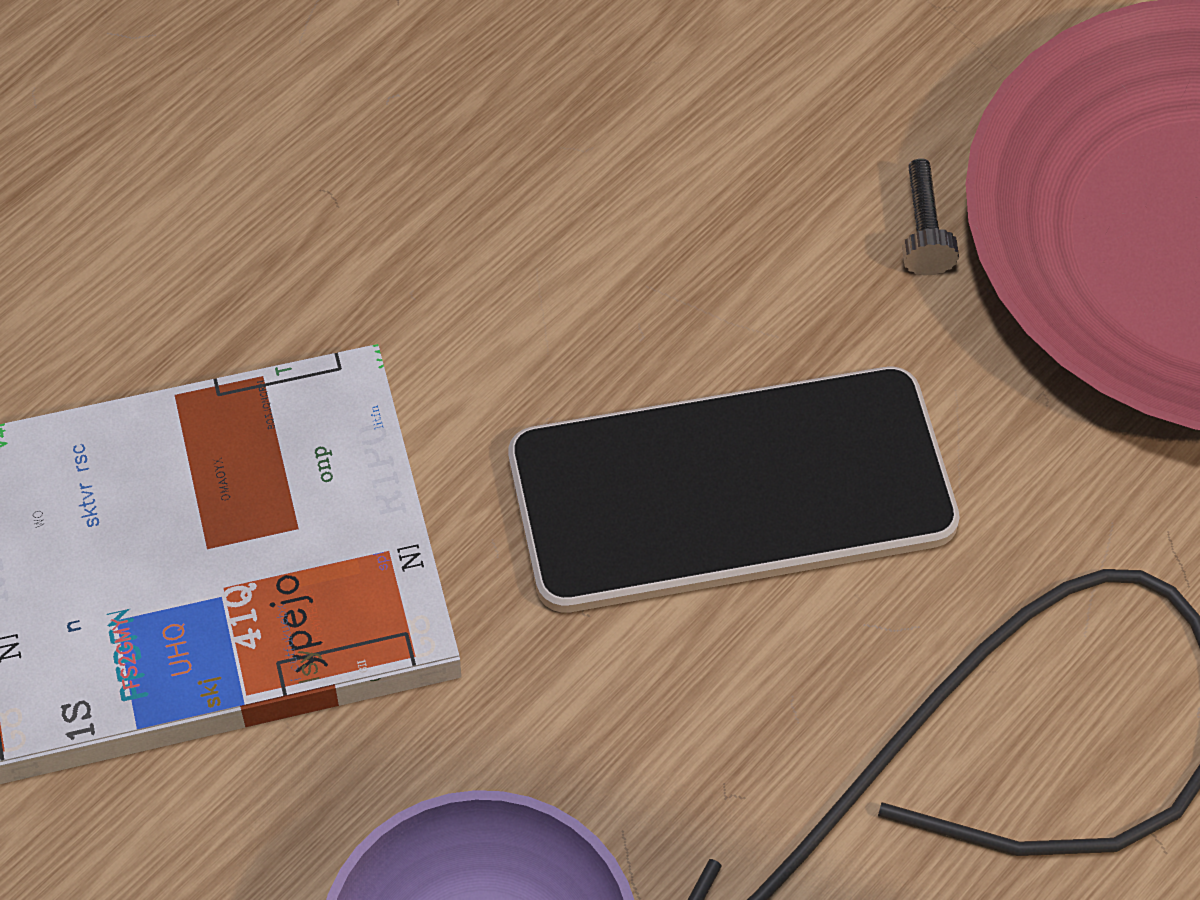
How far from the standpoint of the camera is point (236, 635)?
823 mm

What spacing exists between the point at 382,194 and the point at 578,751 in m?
0.226

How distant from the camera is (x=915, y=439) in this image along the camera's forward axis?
86.9 cm

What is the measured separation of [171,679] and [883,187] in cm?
31.0

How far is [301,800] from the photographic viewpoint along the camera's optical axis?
0.810 m

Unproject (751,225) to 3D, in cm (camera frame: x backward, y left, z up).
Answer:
(-92.3, -5.4, 7.9)

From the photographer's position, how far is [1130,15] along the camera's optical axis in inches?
37.09

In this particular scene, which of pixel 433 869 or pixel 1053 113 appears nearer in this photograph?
pixel 433 869

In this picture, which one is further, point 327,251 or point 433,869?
point 327,251

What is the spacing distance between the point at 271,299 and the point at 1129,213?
0.303m

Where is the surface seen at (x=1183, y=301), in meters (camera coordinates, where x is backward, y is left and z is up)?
(-0.904, -0.202, 0.051)

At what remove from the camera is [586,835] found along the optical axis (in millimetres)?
774

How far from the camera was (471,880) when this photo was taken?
0.792m

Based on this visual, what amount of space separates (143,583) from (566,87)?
251 mm

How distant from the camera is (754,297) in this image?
90.8cm

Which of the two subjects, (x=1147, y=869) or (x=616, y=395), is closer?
(x=1147, y=869)

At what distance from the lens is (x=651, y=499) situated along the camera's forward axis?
0.857 metres
